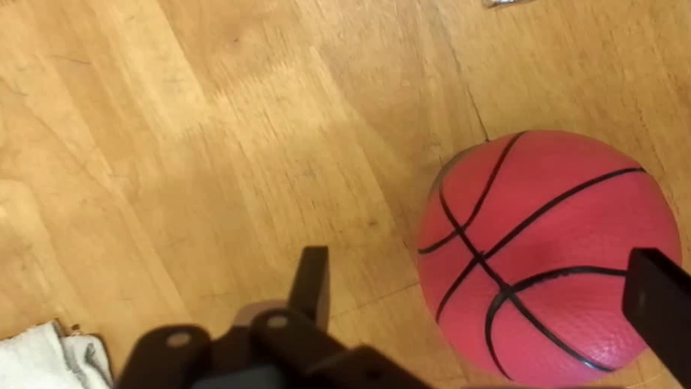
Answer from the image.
**How far is the surface at column 179, row 320 from where the picture was taken?**
381 mm

**Find the depth of the surface at column 118, row 78.**
348 mm

**what depth is the surface at column 652, row 32 at**
324 mm

**Depth of the surface at column 255, row 72 from the viewer?**
343 mm

**What is the distance between the camera and the surface at column 165, row 78?**
347 mm

**Is the surface at column 110, row 264 nearer to the camera than the surface at column 222, row 360, or the other way round?**
the surface at column 222, row 360

**Estimate the distance that separates the surface at column 255, row 72 and the surface at column 179, row 320.**
174 mm

